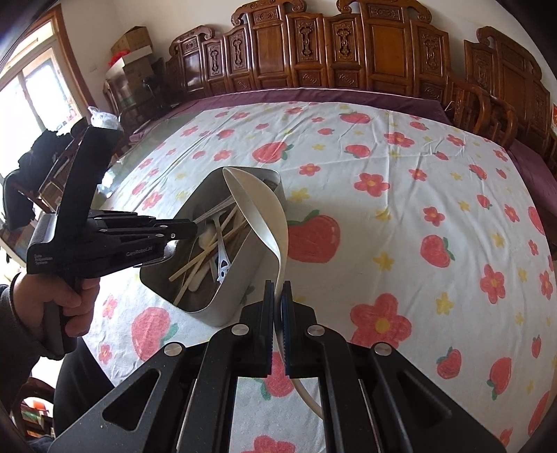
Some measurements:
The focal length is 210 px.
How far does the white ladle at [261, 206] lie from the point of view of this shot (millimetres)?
approximately 132 mm
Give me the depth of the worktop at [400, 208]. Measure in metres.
approximately 0.268 m
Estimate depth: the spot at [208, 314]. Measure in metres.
approximately 0.189 m
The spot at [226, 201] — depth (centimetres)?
approximately 28.7 cm
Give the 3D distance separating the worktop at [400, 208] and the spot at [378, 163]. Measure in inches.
approximately 4.3 in
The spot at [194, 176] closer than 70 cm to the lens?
yes
